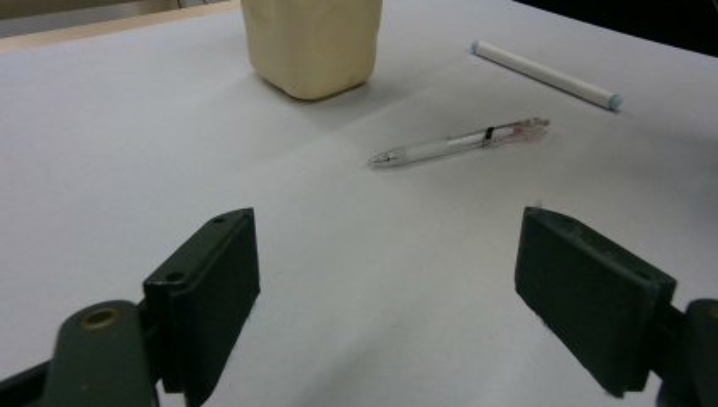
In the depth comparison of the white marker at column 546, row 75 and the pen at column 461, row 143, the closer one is the pen.
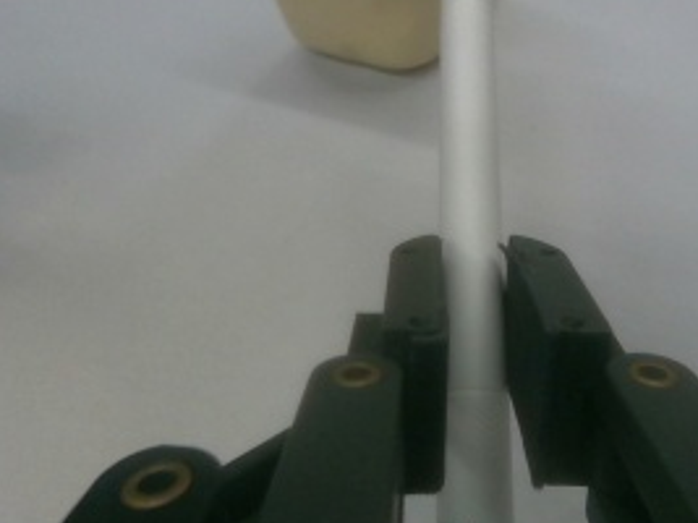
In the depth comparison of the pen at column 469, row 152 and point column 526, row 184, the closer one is the pen at column 469, row 152.
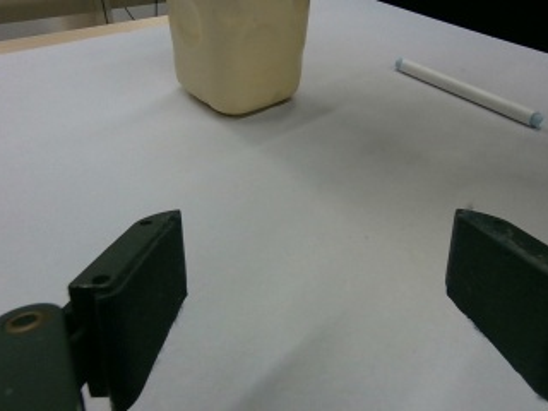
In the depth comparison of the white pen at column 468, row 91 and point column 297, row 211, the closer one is point column 297, row 211.
